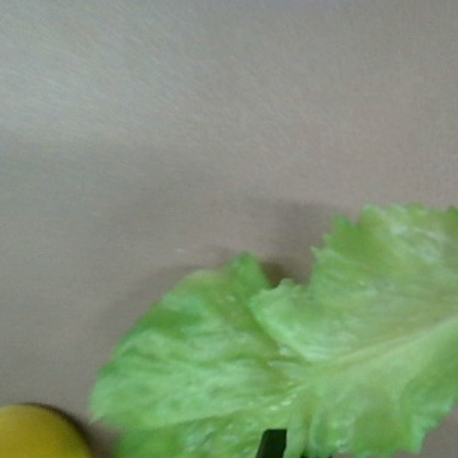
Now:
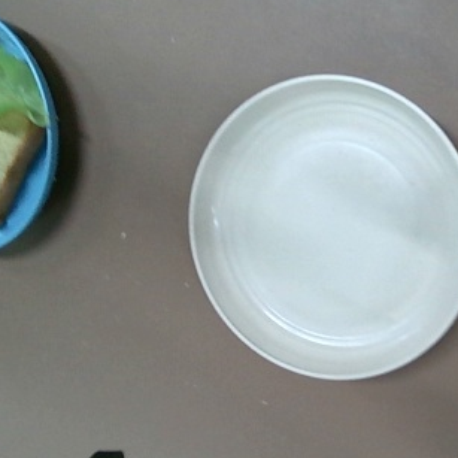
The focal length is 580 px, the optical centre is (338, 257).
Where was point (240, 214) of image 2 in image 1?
out of view
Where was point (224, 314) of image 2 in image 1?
out of view
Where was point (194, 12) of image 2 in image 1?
out of view
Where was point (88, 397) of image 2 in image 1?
out of view
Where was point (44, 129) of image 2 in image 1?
out of view
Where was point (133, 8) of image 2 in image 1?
out of view
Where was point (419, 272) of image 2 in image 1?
out of view
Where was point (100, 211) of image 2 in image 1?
out of view
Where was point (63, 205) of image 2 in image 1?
out of view
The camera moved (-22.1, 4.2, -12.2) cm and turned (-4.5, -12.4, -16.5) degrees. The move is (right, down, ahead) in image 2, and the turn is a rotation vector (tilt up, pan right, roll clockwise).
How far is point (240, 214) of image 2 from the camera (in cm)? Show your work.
Match in image 1: out of view, so can't triangulate
Depth: about 41.0 cm
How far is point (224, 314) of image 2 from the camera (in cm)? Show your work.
Match in image 1: out of view, so can't triangulate
Depth: about 40.9 cm
